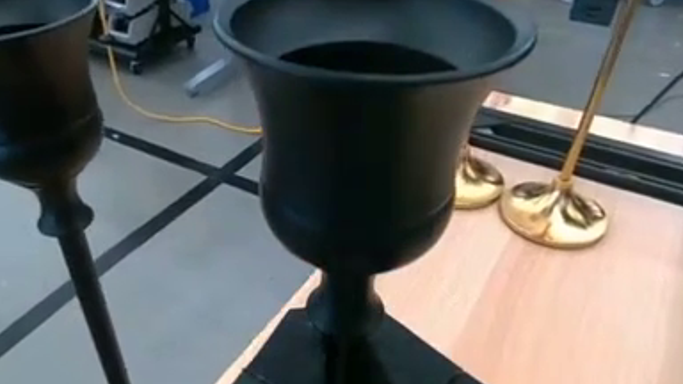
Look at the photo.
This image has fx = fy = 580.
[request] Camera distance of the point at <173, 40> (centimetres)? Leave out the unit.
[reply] 302.5
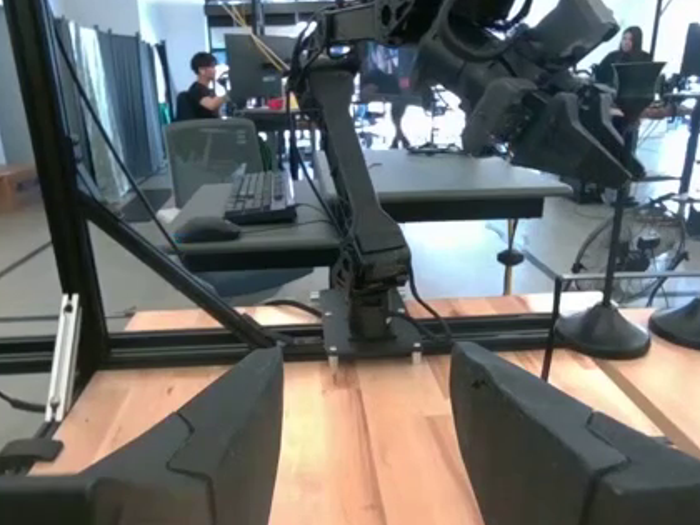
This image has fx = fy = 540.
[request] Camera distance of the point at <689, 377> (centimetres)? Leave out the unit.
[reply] 38.0
